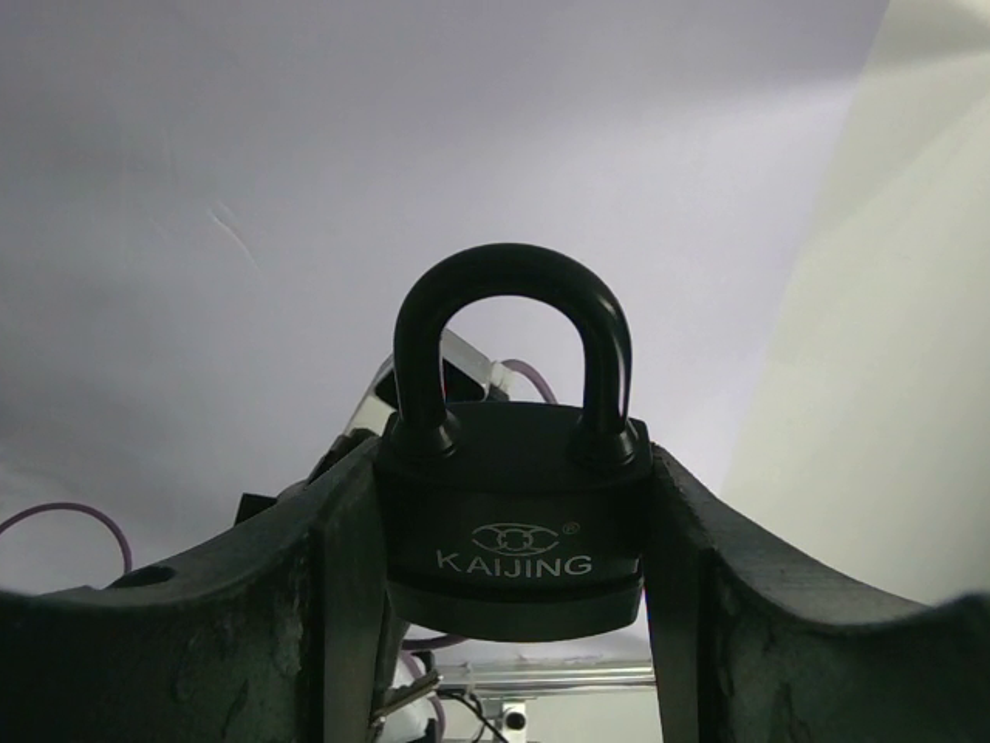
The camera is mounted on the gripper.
The black padlock at (x=509, y=479) measures 52mm across.
The camera sees the black padlock at (x=509, y=479) at a depth of 123mm.
